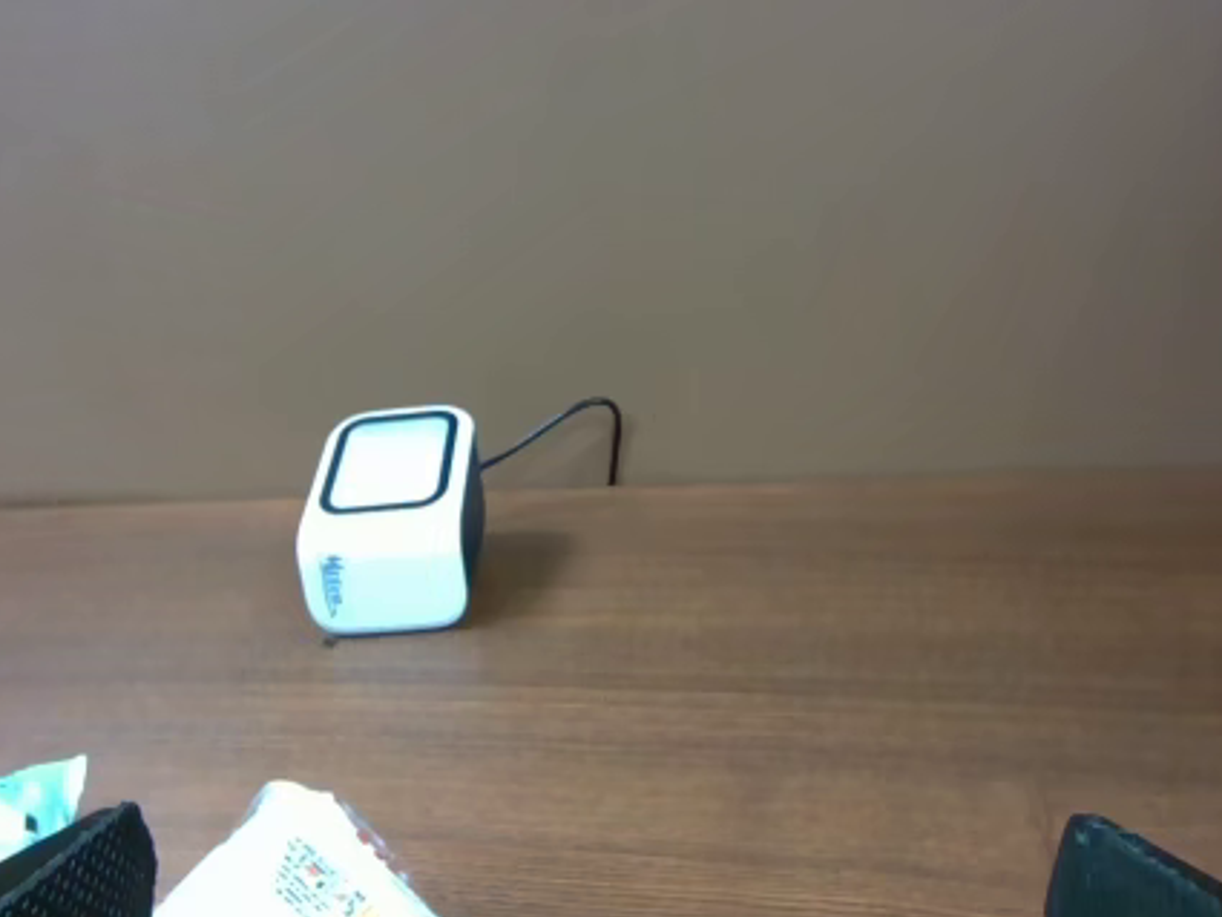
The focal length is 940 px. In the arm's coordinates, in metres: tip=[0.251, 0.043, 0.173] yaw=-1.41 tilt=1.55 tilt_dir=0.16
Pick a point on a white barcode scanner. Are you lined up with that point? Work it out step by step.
White barcode scanner: at (389, 533)
Spot straight below the gripper: below the picture
Gap right in the picture ≈ -0.126 m
Gap up in the picture ≈ 0.362 m
Picture right, in the arm's axes = (cos(yaw), sin(yaw)) = (cos(-1.41), sin(-1.41)) = (0.160, -0.987)
Picture up, in the arm's axes = (-sin(yaw), cos(yaw)) = (0.987, 0.160)
Move = gap right × picture right + gap up × picture up = -0.126 × (0.160, -0.987) + 0.362 × (0.987, 0.160) = (0.337, 0.182) m
Target = tip + move = (0.251, 0.043) + (0.337, 0.182) = (0.588, 0.225) m
Length of the move = √(0.337² + 0.182²) = 0.383 m
Lined up (within 0.02 m)? 0.383 ≥ 0.02, so no
